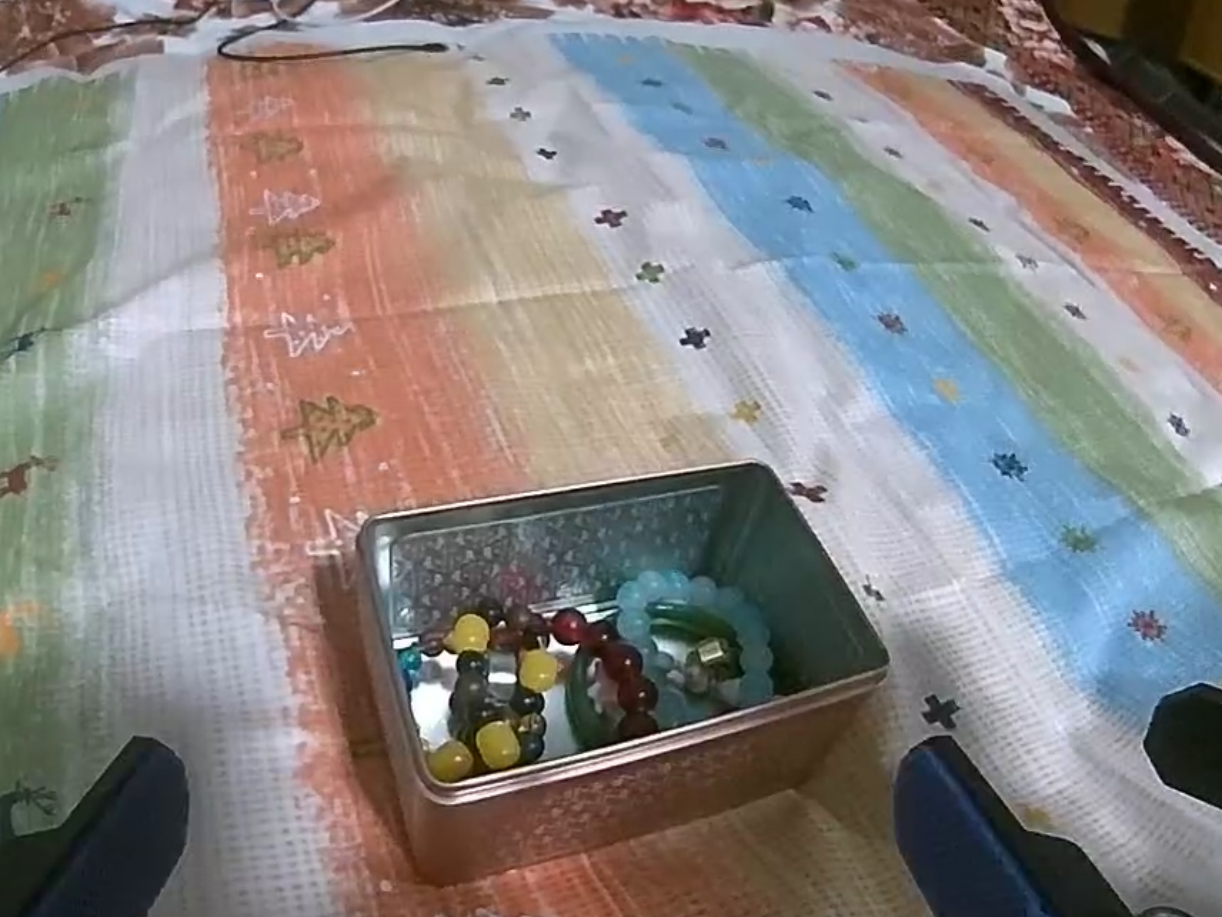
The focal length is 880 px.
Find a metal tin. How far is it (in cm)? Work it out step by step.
Position in the image: (551, 552)
Endpoints: (583, 487), (666, 826)
Apparent size = sqrt((666 - 583)^2 + (826 - 487)^2) = 349 px
Real size: about 10.9 cm
Depth = focal length * real size / apparent size = 880 * 10.9 / 349 = 27.5 cm
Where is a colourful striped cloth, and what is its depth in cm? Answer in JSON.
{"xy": [36, 423], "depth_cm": 35.0}
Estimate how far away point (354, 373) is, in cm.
39.9
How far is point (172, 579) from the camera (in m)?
0.306
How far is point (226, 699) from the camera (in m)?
0.276
